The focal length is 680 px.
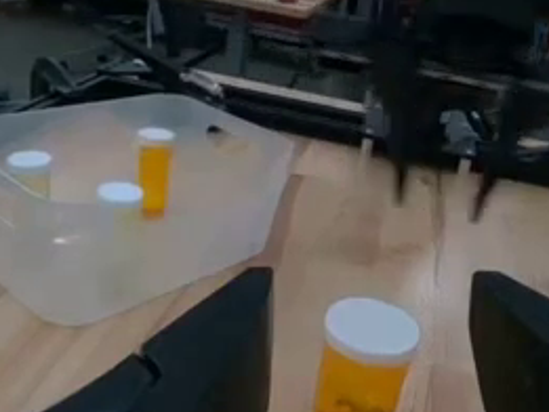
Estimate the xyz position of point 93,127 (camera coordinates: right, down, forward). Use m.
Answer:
(-0.143, -0.063, 0.553)

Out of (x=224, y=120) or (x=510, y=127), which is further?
(x=224, y=120)

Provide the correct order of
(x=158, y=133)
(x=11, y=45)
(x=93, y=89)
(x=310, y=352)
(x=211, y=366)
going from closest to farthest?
(x=211, y=366)
(x=310, y=352)
(x=158, y=133)
(x=93, y=89)
(x=11, y=45)

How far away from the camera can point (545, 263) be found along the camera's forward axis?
0.569 metres

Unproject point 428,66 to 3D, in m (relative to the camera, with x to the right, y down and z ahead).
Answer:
(0.083, -0.075, 0.359)

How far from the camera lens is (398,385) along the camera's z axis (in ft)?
1.044

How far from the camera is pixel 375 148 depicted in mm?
772

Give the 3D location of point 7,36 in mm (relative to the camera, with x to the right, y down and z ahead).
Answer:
(-1508, -963, 3938)

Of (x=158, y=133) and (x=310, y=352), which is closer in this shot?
(x=310, y=352)

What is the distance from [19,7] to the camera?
4449 mm

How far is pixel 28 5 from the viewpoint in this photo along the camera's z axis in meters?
4.403

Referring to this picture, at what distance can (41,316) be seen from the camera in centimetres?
40.3

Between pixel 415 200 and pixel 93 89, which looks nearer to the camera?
pixel 415 200

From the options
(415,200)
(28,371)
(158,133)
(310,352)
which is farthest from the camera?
(415,200)

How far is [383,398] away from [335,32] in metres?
0.192

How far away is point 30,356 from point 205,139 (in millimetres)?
273

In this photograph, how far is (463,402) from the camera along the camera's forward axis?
15.16 inches

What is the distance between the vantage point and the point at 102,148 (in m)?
0.561

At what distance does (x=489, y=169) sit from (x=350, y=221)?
22.3cm

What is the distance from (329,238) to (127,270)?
7.50 inches

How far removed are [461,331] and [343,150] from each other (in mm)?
350

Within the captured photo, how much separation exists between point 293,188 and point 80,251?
0.285 metres

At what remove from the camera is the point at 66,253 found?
384mm
